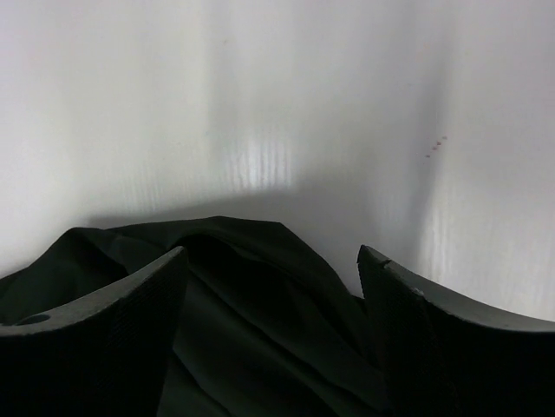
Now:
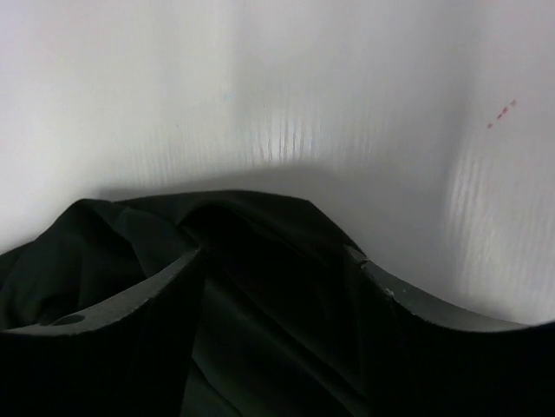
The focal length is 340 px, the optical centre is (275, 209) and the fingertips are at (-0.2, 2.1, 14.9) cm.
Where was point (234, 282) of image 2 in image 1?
[221, 296]
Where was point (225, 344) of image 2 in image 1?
[215, 351]
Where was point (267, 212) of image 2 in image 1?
[248, 234]
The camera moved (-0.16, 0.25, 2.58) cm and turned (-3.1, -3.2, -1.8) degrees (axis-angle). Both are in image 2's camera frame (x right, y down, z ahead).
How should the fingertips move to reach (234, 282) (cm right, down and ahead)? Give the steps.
In image 1: (221, 296)
Lens distortion: small
With the camera's turn undone = (221, 296) rotated by (3.1, 3.2, 1.8) degrees = (238, 275)
Shift in y = 275 - 282 = -7 px, too small to triangulate
Depth by eye ~ 17.8 cm
Right of the camera = (x - centre x) * depth / focal length = (234 - 275) * 17.8 / 340 = -2.1 cm
Down from the camera = (y - centre y) * depth / focal length = (282 - 209) * 17.8 / 340 = 3.8 cm
Offset = (right, down, depth) - fingertips = (-2.1, 3.8, 17.8) - (-0.2, 2.1, 14.9) = (-1.9, 1.7, 2.9) cm
Between the fingers? no
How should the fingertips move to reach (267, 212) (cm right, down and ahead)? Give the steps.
In image 1: (248, 234)
Lens distortion: small
With the camera's turn undone = (248, 234) rotated by (3.1, 3.2, 1.8) degrees = (267, 215)
Shift in y = 215 - 212 = 3 px, too small to triangulate
Depth by eye ~ 17.4 cm
Right of the camera = (x - centre x) * depth / focal length = (267 - 275) * 17.4 / 340 = -0.4 cm
Down from the camera = (y - centre y) * depth / focal length = (212 - 209) * 17.4 / 340 = 0.2 cm
Offset = (right, down, depth) - fingertips = (-0.4, 0.2, 17.4) - (-0.2, 2.1, 14.9) = (-0.2, -1.9, 2.5) cm
Between the fingers? no
